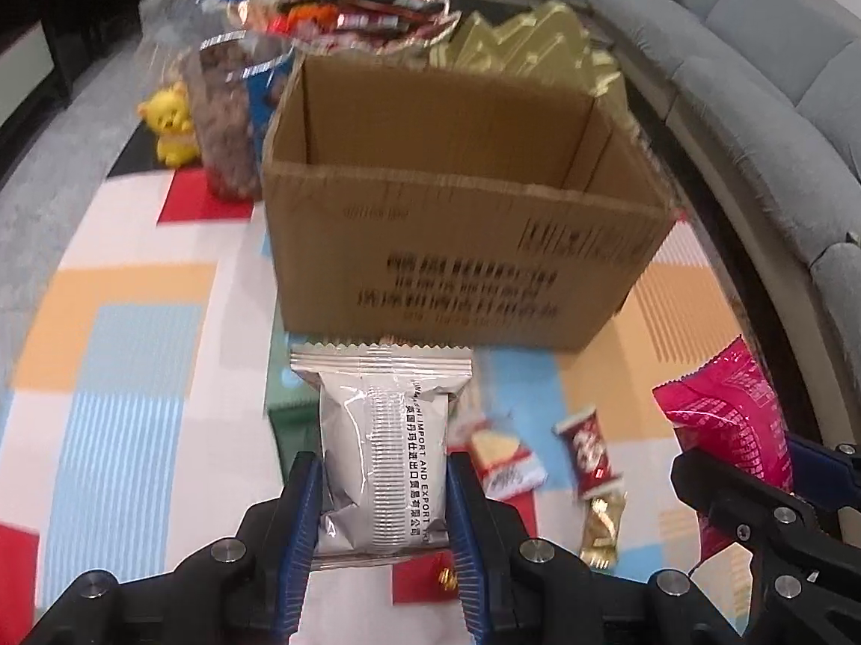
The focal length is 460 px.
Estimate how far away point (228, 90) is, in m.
0.304
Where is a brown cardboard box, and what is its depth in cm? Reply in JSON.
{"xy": [438, 206], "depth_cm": 22.1}
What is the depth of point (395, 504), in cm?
10.3
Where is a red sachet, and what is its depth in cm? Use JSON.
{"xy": [725, 409], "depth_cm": 10.7}
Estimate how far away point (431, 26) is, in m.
0.423
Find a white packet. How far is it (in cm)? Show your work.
Position in the image: (384, 399)
Edge pixels: (381, 345), (381, 557)
Apparent size = 557 - 345 = 212 px
Real size ≈ 5.4 cm
Depth = focal length * real size / apparent size = 460 * 5.4 / 212 = 11.7 cm
